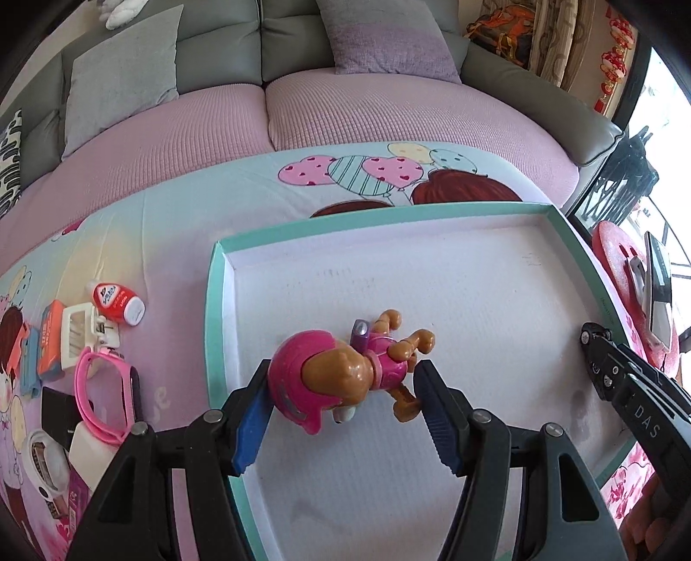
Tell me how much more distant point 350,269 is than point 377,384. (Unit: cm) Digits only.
7.2
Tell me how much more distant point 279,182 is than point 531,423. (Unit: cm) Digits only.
9.8
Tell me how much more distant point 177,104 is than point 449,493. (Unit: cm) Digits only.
29.2
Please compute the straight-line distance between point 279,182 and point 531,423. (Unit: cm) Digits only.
27.7
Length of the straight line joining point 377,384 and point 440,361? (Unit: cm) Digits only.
6.2
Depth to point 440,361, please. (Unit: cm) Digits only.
14.6
